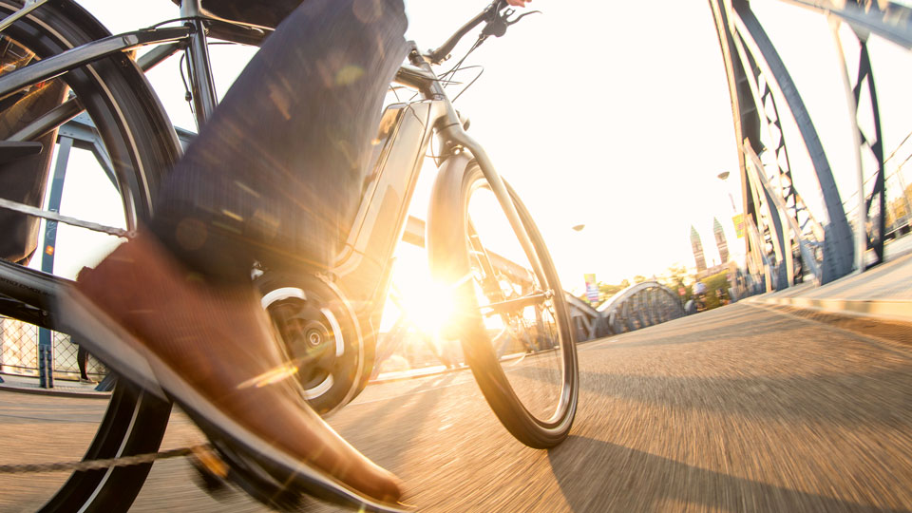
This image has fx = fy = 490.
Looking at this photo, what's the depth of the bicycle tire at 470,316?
1056 millimetres
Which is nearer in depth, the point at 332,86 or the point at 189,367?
the point at 189,367
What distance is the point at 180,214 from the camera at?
603 millimetres
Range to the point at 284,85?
670 millimetres
